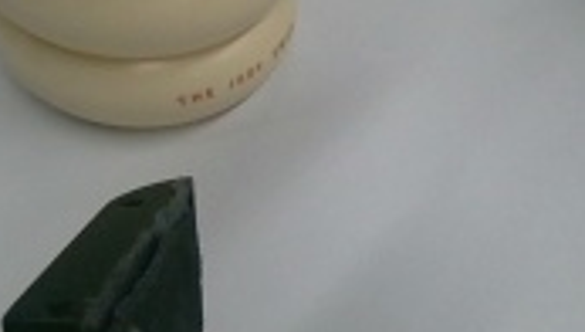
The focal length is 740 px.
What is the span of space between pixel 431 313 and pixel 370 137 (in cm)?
6.9

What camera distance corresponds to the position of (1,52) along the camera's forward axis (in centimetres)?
24.3

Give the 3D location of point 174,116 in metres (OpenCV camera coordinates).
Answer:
(-0.037, -0.016, 0.242)

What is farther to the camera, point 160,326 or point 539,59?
point 539,59

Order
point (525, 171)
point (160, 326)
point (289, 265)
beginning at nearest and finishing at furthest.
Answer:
point (160, 326) → point (289, 265) → point (525, 171)

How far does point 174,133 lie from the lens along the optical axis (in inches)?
10.01

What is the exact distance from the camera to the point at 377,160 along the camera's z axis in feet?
0.83

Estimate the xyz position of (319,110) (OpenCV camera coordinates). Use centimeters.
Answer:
(1.0, -2.0, 26.5)

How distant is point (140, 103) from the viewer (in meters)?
0.23

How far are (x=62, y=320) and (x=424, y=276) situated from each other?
0.17 m

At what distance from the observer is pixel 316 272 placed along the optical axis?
22.8 centimetres

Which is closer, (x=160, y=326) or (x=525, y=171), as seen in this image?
(x=160, y=326)

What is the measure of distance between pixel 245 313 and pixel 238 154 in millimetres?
58

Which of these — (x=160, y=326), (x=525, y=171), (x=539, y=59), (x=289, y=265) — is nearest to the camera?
(x=160, y=326)

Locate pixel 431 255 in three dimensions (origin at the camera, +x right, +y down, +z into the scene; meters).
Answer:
(0.045, 0.029, 0.234)

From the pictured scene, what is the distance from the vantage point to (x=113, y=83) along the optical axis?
8.99 inches

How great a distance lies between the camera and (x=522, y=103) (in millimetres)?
276

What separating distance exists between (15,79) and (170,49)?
0.07 meters

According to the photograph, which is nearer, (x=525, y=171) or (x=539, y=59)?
(x=525, y=171)

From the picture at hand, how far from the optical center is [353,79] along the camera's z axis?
0.28 m

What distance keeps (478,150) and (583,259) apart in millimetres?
53

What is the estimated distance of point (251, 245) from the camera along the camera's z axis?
231 millimetres

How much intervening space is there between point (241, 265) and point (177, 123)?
53 millimetres
